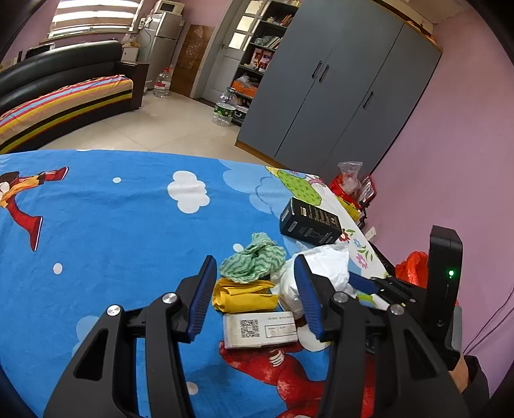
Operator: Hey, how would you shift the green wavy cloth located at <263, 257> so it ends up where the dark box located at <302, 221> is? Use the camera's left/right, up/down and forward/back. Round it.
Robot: right by 5 centimetres; up by 3 centimetres; forward by 7 centimetres
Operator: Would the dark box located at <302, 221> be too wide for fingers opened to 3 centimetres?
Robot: yes
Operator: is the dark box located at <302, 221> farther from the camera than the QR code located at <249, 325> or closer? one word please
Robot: farther
